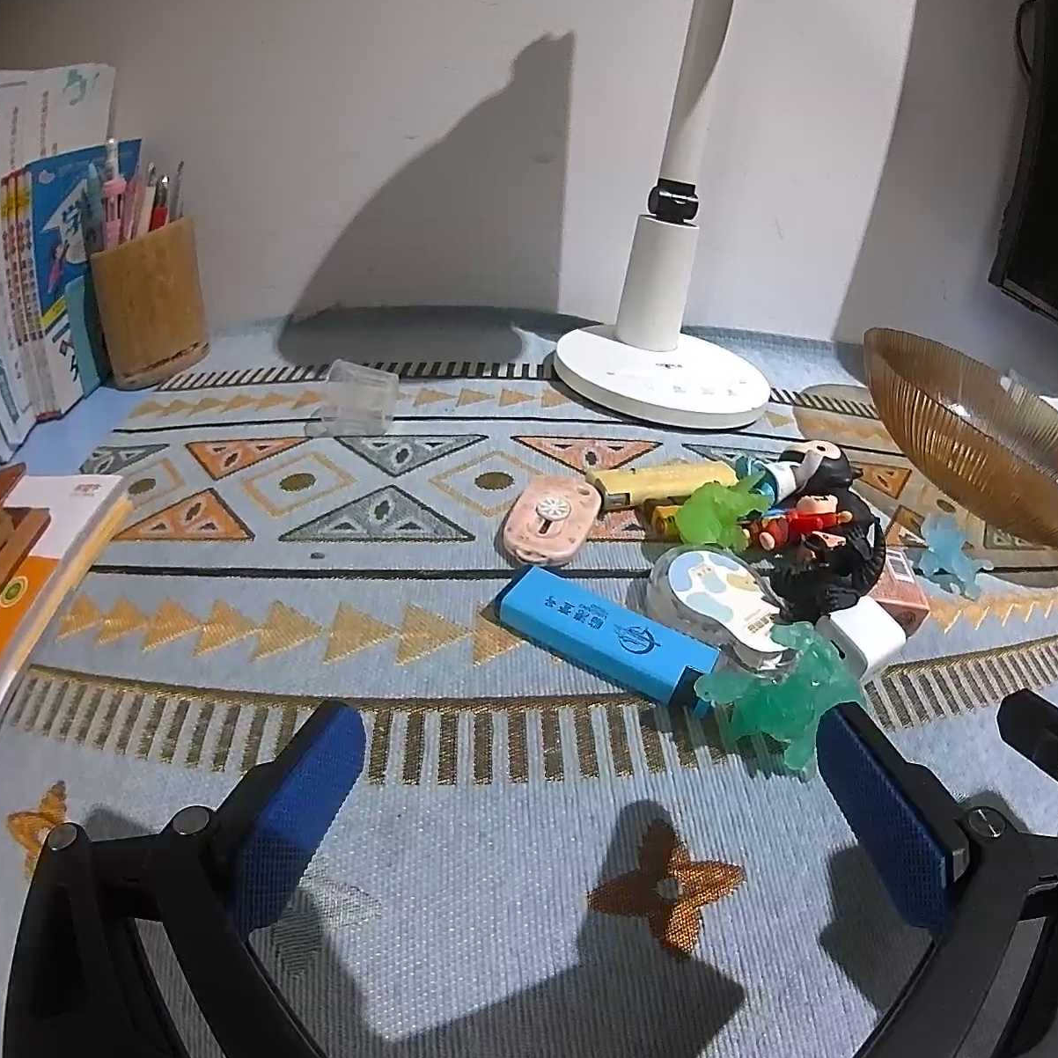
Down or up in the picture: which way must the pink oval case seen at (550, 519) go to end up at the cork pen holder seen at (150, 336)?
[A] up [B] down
[A] up
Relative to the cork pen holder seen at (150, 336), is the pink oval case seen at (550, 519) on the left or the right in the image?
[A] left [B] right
[B] right
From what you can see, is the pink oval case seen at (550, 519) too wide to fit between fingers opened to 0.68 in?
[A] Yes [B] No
[A] Yes
